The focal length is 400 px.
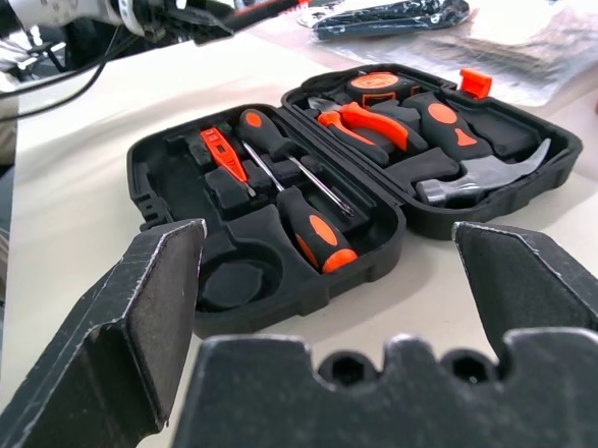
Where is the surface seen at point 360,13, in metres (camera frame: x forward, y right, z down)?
(0.586, 0.091, -0.311)

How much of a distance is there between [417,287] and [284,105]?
0.225m

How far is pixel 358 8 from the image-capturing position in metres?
0.599

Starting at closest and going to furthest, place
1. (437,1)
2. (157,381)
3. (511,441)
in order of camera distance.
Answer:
(511,441), (157,381), (437,1)

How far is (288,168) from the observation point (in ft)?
0.981

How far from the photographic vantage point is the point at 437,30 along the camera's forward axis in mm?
545

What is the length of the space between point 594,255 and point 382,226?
0.124 meters

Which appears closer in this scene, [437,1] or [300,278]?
[300,278]

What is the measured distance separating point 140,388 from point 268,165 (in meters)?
0.259

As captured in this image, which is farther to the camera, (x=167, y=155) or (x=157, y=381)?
(x=167, y=155)

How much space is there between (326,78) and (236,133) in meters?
0.115

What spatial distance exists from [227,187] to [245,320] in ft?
0.404

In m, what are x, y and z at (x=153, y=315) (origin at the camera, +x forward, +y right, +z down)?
(0.067, -0.024, 0.015)

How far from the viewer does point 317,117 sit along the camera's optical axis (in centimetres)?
36.6

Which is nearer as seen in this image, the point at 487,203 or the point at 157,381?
the point at 157,381

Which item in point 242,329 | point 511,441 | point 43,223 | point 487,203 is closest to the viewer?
point 511,441

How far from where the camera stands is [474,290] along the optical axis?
94mm

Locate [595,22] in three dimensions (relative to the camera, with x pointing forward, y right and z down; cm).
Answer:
(45.9, 34.7, -23.6)

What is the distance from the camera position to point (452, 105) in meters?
0.340

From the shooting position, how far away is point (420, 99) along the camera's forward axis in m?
0.353

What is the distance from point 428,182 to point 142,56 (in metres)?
0.641

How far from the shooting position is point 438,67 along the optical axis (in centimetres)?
47.0

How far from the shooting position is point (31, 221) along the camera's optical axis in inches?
13.11
